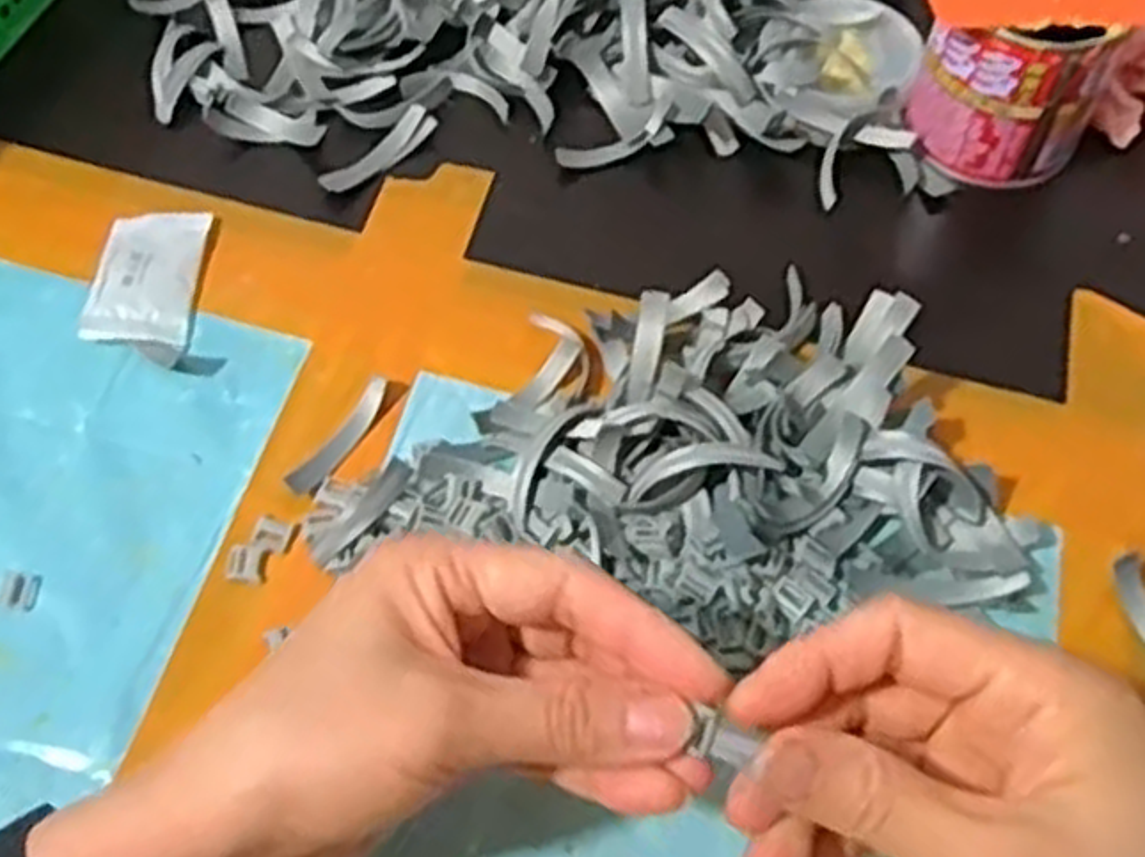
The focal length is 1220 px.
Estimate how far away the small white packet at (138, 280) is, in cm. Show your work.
Opposite edges: (187, 211), (154, 363)
Actual size ≈ 6.0 cm
Apparent size = sqrt((187 - 154)^2 + (363 - 211)^2) = 156 px
Distance = focal length * actual size / apparent size = 1220 * 6.0 / 156 = 46.9 cm
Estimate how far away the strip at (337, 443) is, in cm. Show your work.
Opposite edges: (388, 383), (291, 493)
Actual size ≈ 5.1 cm
Apparent size = sqrt((388 - 291)^2 + (493 - 383)^2) = 147 px
Distance = focal length * actual size / apparent size = 1220 * 5.1 / 147 = 42.3 cm
